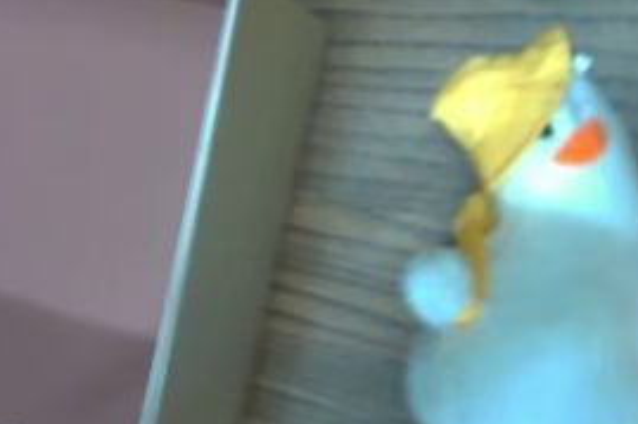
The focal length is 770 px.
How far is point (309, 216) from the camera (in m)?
0.280
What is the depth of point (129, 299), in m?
0.294
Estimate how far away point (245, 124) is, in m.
0.211
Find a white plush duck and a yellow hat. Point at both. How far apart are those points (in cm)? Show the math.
White plush duck: at (541, 304), depth ≈ 20.4 cm
Yellow hat: at (499, 100), depth ≈ 22.1 cm
Offset across the image ≈ 5.7 cm
Depth offset = 22.1 - 20.4 = 1.7 cm
Straight-line distance = √(offset across the image² + depth offset²) = √(5.7² + 1.7²) = 5.9 cm
